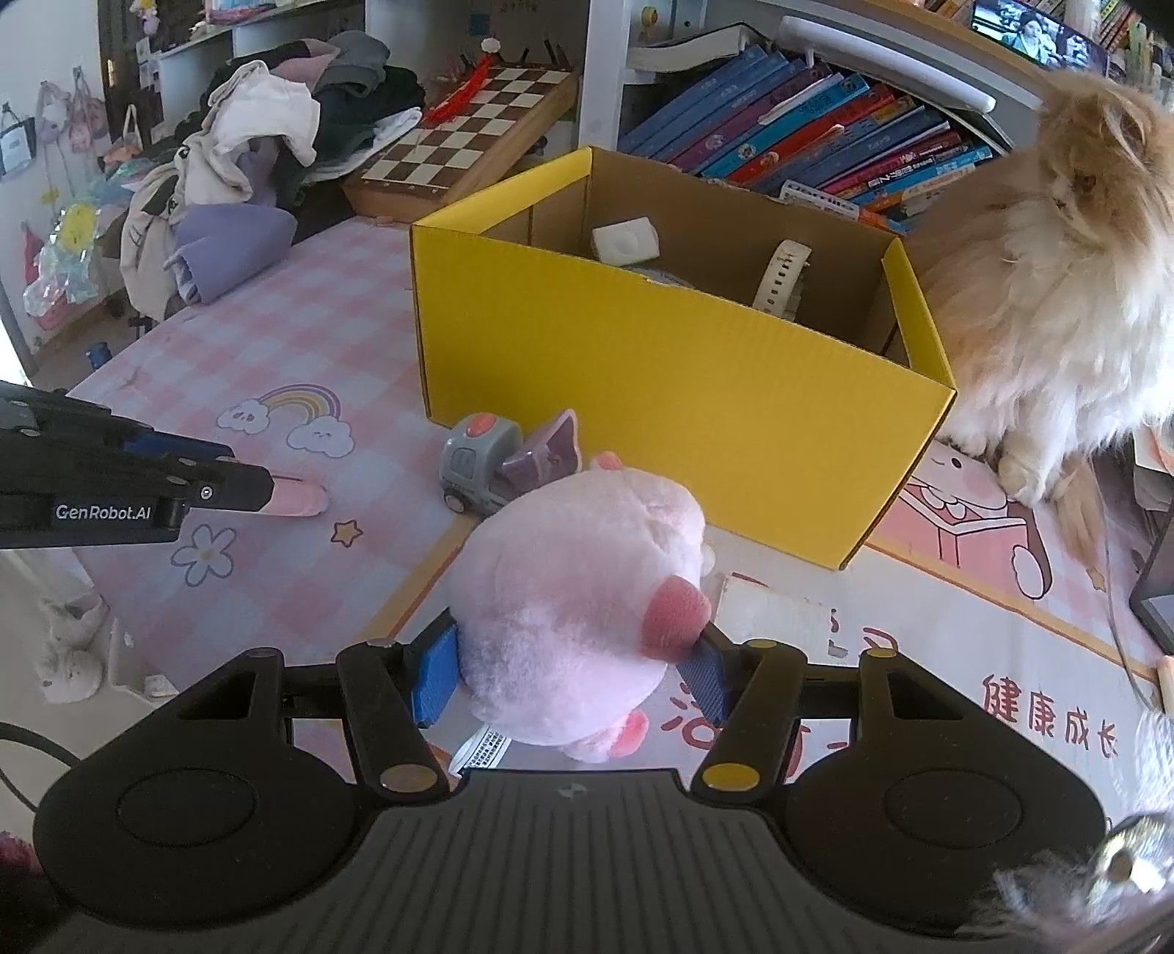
Which direction, left or right as seen in the image, should the white watch be nudged to get it farther from the pink plush pig?
Answer: right
If a level laser beam moves downward across the image from its top, which of the white watch or the pink plush pig does it cross first?
Answer: the white watch
In a per-half count of items, which half's total, left or right, does the white watch add to?
Answer: right
If someone wrongly assumed the white watch and the pink plush pig were equally far from the camera, would they overestimate or underestimate how big the white watch is compared with the pink plush pig?
Answer: underestimate
Scrolling through this picture from its upper end, which of the white watch or the pink plush pig do you come across first?
Answer: the white watch
Using a camera frame where z increases straight out from the lens, is the z value of the pink plush pig larger than that of the white watch?
Answer: no
